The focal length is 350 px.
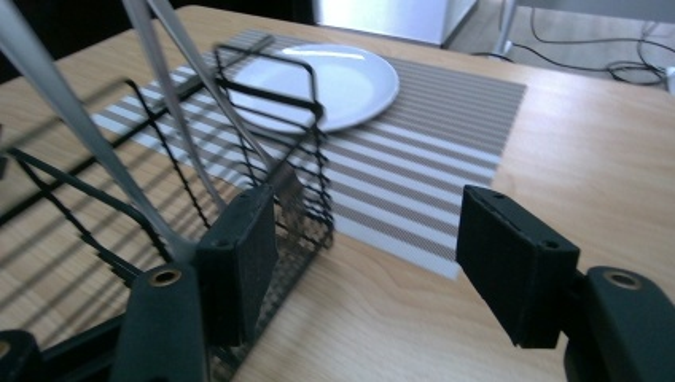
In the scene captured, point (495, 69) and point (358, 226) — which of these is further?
point (495, 69)

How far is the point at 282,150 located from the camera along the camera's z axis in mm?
354

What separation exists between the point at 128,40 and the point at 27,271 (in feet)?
1.496

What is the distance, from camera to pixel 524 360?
0.683ft

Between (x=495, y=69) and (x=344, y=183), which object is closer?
(x=344, y=183)

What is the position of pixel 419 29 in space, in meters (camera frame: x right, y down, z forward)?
(0.415, -0.810, 1.731)

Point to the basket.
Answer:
[271,89]

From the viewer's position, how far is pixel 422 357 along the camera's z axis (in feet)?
0.694

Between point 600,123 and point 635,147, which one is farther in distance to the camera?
point 600,123

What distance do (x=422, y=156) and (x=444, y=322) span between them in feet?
0.537

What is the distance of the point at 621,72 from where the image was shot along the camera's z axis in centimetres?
160.4

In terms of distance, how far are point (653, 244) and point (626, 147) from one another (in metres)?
0.121

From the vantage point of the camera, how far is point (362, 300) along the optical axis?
240 mm

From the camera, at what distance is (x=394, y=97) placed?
0.382 metres

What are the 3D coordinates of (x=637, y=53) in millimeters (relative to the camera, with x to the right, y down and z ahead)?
(1497, -684, 1712)

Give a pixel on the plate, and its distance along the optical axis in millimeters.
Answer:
(343,78), 443 millimeters

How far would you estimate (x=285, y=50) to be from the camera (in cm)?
47.8

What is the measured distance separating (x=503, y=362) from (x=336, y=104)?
302 millimetres

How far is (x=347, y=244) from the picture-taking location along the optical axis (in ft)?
0.894
